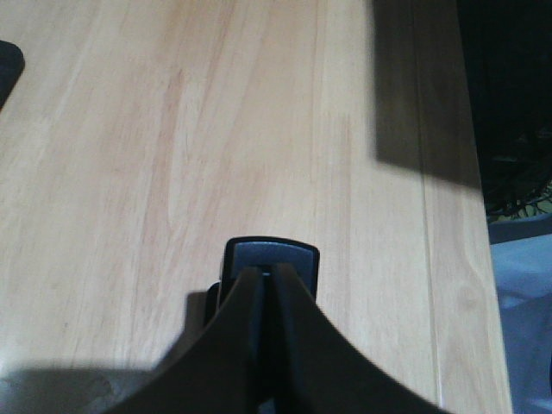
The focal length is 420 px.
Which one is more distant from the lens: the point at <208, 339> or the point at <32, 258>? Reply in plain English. Of the point at <208, 339> and the point at <32, 258>, the more remote from the camera is the point at <32, 258>.
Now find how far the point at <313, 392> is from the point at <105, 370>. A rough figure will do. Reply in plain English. The straight-line distance between the point at <105, 370> and the point at <313, 392> is 6 in.
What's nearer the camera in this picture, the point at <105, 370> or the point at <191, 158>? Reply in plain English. Looking at the point at <105, 370> and the point at <191, 158>, the camera sits closer to the point at <105, 370>.
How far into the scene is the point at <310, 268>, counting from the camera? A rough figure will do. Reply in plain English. The distance between the lens and the point at <310, 268> is 5 in.
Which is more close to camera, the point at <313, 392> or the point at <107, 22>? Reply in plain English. Looking at the point at <313, 392> and the point at <107, 22>, the camera sits closer to the point at <313, 392>.
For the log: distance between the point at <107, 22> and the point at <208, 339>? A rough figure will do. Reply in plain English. The point at <107, 22> and the point at <208, 339> sit about 10 in from each other.
